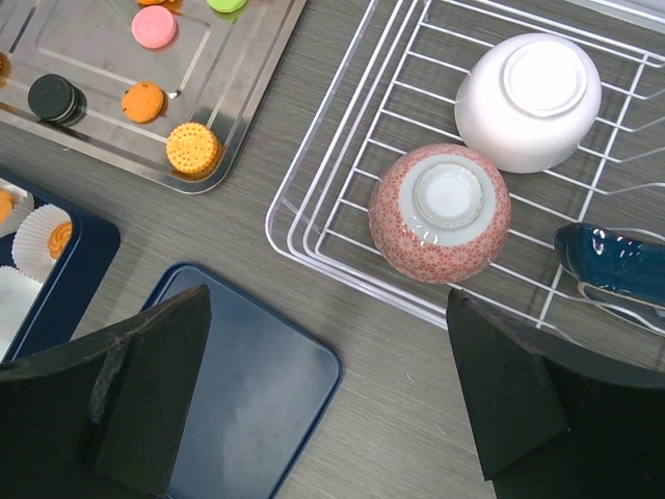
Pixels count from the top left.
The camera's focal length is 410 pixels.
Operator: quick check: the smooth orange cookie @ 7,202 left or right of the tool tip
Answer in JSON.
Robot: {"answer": "left"}
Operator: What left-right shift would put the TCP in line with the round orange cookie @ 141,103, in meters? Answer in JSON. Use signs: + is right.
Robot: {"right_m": -0.188}
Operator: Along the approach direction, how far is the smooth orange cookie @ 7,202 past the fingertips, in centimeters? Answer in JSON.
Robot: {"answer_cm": 19.7}
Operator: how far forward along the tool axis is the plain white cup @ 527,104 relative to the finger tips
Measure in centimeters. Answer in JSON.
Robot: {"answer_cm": 18.8}
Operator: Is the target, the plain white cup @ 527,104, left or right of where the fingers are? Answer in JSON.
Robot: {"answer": "right"}
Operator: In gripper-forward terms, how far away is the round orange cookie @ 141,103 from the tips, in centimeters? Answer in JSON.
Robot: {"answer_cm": 28.2}
